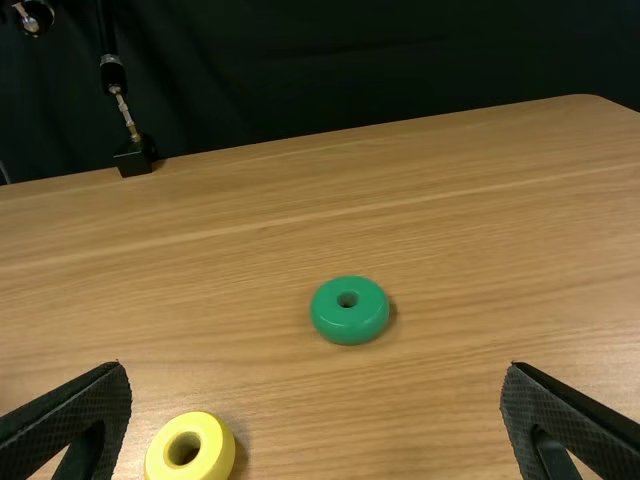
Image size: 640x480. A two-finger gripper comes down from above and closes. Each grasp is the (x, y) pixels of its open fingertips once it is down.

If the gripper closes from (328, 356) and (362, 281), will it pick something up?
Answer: Yes

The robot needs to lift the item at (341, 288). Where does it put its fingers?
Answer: [[299, 320], [402, 310]]

